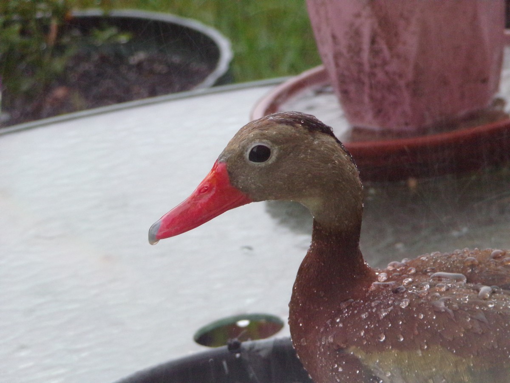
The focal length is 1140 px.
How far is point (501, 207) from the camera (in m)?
0.730
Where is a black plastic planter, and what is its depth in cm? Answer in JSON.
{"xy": [167, 38], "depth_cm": 148.9}
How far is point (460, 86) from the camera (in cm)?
78.0
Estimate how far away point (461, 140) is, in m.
0.744
